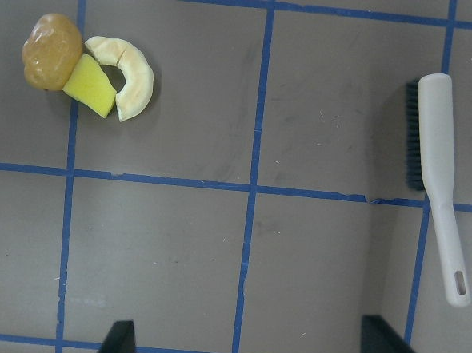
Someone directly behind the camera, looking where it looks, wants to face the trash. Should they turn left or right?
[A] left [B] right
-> A
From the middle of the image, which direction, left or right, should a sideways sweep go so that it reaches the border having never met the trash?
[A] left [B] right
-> B
